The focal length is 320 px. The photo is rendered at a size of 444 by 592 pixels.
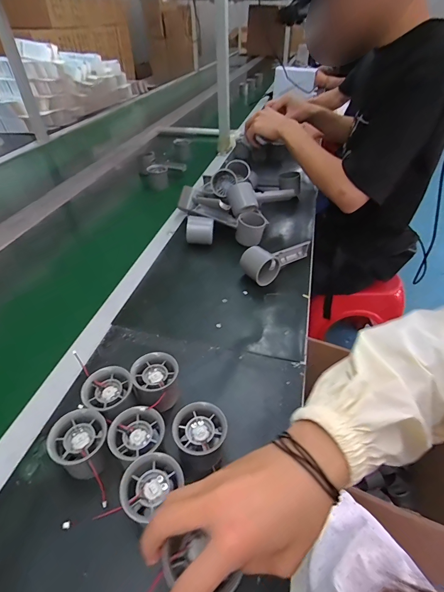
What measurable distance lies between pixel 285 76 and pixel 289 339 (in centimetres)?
152.7

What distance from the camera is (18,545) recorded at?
30.0 cm

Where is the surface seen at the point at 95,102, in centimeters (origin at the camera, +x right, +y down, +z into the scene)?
(-65.3, -99.6, 166.9)

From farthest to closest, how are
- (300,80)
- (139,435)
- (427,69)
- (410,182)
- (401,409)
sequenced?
1. (300,80)
2. (410,182)
3. (427,69)
4. (139,435)
5. (401,409)

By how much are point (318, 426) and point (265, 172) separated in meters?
1.030

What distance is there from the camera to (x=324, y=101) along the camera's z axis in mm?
1492

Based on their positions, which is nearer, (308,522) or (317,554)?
(308,522)

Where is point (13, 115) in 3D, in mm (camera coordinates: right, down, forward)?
(-814, -705, 1266)

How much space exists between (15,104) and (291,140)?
1155 mm

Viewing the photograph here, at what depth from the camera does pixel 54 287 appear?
75.8 centimetres

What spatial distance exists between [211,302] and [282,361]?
170 mm

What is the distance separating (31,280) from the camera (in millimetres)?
728

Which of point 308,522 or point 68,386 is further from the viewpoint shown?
point 68,386

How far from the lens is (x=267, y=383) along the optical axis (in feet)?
1.428

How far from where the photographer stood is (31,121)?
116.1cm

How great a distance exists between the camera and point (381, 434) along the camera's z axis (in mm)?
236

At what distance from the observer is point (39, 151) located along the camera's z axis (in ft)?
3.904

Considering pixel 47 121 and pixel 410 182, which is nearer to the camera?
pixel 410 182

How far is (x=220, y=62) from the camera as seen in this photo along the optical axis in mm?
937

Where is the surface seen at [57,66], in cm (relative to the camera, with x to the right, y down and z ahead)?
(-66.8, -93.1, 131.3)

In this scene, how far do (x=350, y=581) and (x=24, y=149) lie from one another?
1.467m

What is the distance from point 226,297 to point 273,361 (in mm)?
153

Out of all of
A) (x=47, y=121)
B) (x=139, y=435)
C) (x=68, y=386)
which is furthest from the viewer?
(x=47, y=121)
